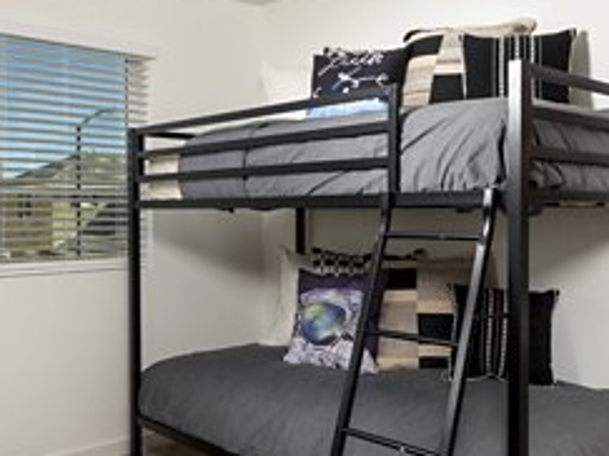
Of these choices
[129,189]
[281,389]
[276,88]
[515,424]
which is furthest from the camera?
[276,88]

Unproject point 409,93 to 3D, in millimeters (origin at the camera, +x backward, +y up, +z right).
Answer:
(-2975, 472, 376)

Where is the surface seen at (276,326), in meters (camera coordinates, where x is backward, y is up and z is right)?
(-3.86, -0.48, -0.13)

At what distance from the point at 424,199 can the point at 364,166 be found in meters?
0.24

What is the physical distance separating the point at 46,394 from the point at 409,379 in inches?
67.7

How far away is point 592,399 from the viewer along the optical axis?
2681mm

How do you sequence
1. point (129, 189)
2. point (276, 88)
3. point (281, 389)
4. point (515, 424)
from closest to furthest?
1. point (515, 424)
2. point (281, 389)
3. point (129, 189)
4. point (276, 88)

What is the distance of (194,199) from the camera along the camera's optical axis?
3189 mm

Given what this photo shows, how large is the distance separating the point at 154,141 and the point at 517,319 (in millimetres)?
2465

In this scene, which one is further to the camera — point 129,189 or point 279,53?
point 279,53

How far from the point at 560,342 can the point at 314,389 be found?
0.96 meters

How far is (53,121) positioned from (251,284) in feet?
4.32

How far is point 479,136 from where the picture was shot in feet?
7.08

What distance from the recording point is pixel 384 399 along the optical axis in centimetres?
263

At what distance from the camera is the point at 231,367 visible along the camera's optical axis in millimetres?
3321

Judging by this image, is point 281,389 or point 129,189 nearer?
point 281,389

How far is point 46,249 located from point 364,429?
1905mm

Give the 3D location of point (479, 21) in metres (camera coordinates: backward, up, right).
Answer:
(-3.36, 0.82, 0.70)

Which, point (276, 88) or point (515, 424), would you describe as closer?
point (515, 424)

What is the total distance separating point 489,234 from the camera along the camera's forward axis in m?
2.07

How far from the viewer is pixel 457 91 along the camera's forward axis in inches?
112

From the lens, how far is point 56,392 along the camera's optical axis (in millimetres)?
3663

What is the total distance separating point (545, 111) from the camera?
2.14 metres
